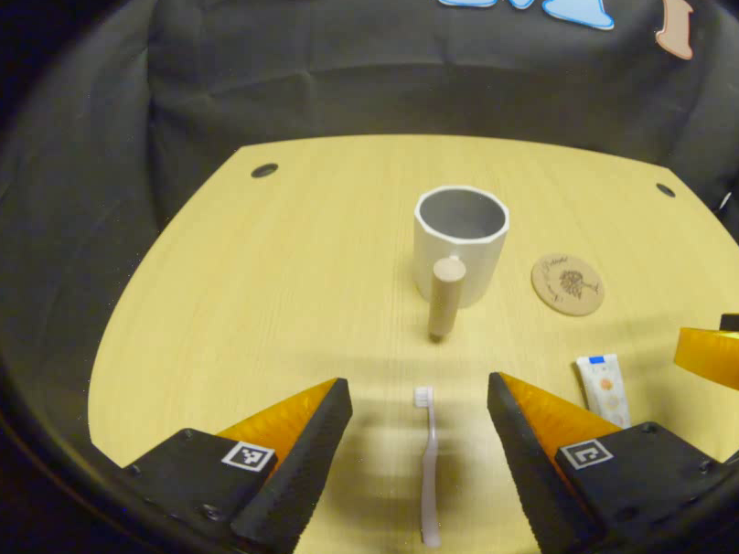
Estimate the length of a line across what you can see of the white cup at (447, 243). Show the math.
True size ≈ 8.7 cm
Edges: (415, 232), (497, 260)
Apparent size = √((497 − 415)² + (260 − 232)²) = 87 px
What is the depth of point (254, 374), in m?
0.258
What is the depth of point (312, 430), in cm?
9.1
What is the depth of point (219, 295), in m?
0.329
